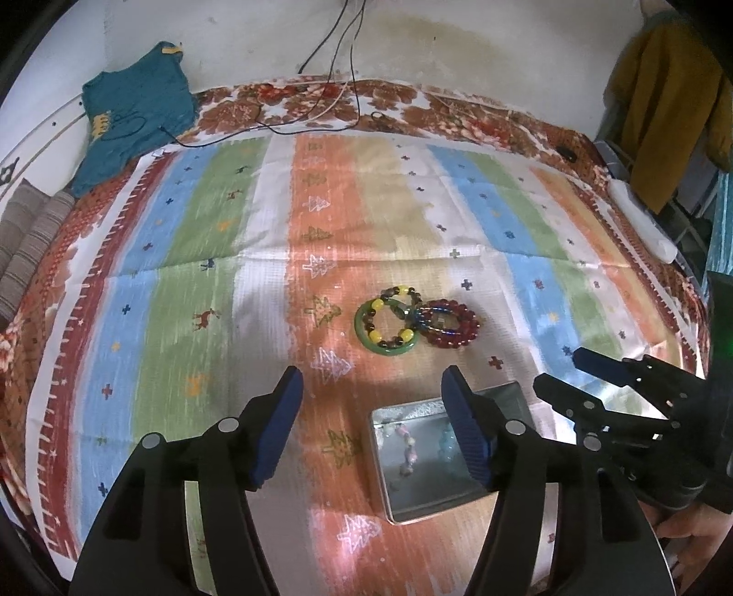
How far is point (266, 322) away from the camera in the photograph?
290mm

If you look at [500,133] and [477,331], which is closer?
[477,331]

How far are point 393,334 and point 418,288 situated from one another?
0.07 meters

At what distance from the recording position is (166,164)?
44.8 centimetres

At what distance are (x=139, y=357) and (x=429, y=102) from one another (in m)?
0.97

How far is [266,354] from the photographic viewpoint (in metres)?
0.27

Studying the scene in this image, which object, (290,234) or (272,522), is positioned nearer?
(272,522)

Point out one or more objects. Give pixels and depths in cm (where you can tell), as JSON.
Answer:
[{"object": "teal garment", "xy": [133, 114]}, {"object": "red bead bracelet", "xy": [452, 321]}, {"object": "yellow garment", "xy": [659, 104]}, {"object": "pink bead bracelet", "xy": [407, 450]}, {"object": "green bangle", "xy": [390, 349]}, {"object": "metal tin", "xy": [457, 503], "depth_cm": 17.1}]

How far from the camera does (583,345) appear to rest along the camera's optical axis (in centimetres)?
34.3

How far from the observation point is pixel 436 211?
45.1 centimetres

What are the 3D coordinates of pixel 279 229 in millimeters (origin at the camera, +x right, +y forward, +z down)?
(-131, 374, -103)

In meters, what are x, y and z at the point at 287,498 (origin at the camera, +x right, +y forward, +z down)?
(-0.071, 0.188, 0.165)

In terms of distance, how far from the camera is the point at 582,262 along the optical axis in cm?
46.1

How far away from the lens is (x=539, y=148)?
0.76m

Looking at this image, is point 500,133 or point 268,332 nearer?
point 268,332

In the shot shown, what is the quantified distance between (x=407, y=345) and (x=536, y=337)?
0.19m

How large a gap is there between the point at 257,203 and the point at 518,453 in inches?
17.76

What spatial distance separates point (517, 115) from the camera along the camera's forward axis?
819 mm
